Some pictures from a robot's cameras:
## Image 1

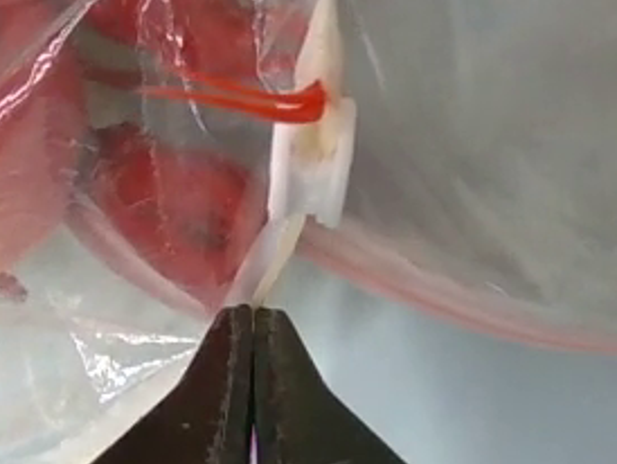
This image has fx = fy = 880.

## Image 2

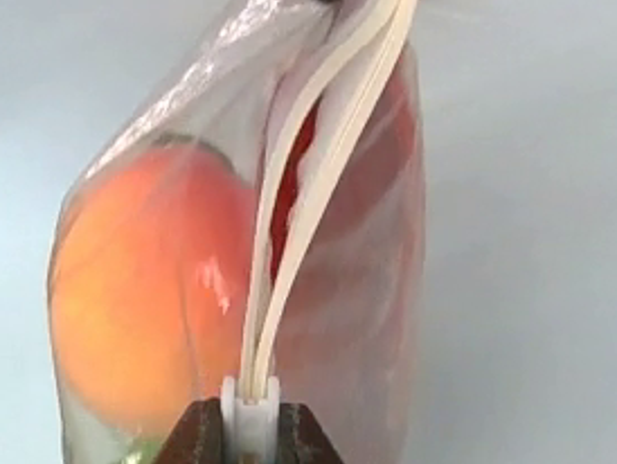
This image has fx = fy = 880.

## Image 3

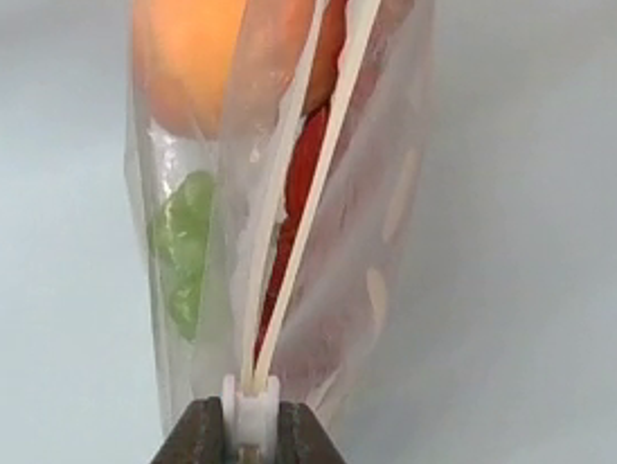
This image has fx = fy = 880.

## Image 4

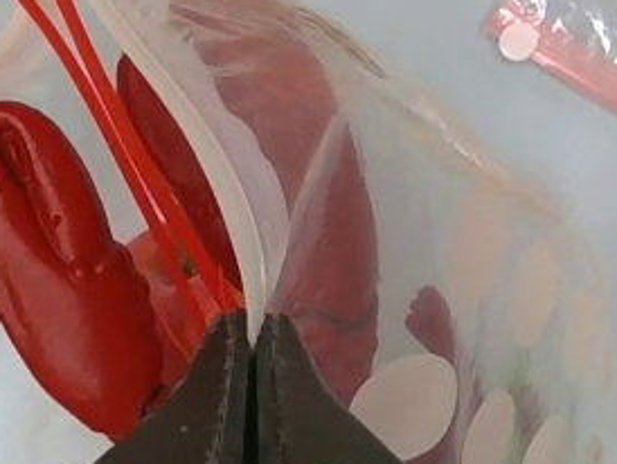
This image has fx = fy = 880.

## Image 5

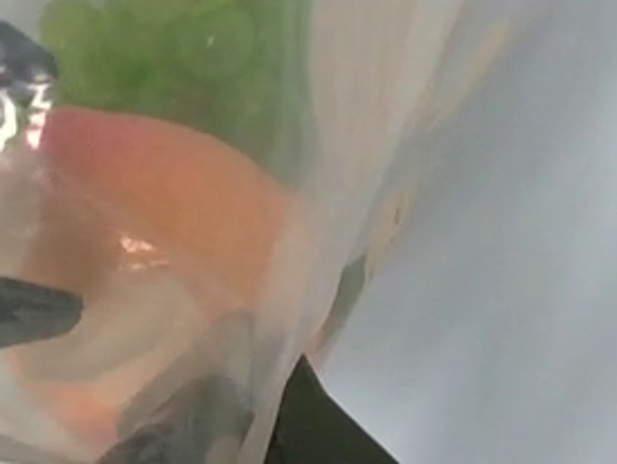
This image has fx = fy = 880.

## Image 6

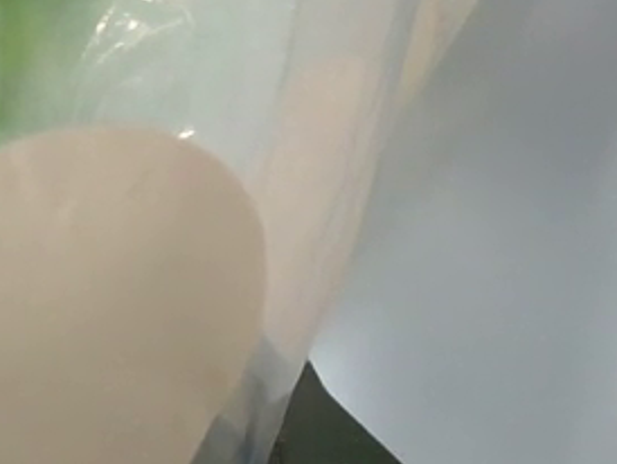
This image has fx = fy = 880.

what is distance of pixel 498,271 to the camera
around 6.9 inches
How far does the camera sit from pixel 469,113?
around 7.1 inches
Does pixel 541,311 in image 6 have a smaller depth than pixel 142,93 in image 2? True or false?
true
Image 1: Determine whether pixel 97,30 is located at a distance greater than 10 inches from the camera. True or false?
false
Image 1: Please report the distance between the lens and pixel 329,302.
around 7.2 inches
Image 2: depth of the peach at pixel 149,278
around 8.3 inches
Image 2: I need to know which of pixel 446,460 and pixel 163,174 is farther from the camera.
pixel 446,460
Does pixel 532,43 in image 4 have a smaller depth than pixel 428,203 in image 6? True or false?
false
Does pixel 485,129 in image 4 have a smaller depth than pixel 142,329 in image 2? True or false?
false
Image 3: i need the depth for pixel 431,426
around 16.5 inches
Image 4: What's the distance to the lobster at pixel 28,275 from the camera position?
around 6.9 inches
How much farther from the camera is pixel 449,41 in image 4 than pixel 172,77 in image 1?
10.7 inches
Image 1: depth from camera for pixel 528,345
around 6.3 inches
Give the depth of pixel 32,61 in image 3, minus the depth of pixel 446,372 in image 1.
14.6 inches
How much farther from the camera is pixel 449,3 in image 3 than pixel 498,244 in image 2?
2.9 inches
